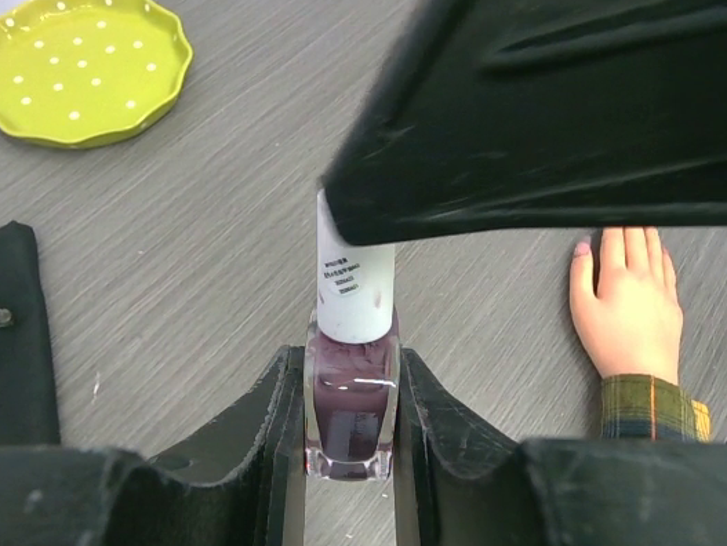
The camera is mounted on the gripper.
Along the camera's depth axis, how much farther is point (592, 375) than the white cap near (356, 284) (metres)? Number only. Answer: 0.306
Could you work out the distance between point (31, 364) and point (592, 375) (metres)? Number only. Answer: 0.406
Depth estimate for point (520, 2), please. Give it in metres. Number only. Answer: 0.065
